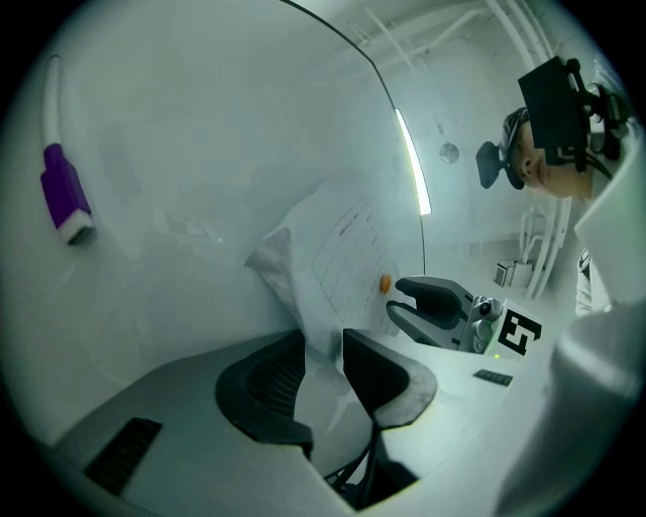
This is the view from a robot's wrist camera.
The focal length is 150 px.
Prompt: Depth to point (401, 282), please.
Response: 20.5 cm or so.

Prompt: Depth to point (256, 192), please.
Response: 7.6 cm or so.

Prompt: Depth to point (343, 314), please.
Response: 13.8 cm or so.

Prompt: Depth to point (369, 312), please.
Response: 18.8 cm or so.

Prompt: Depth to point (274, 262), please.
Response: 8.2 cm or so.

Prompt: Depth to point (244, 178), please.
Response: 7.1 cm or so.

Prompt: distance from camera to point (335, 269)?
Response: 12.7 cm from the camera.

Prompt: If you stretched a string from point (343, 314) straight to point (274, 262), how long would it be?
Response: I'd say 8.8 cm.

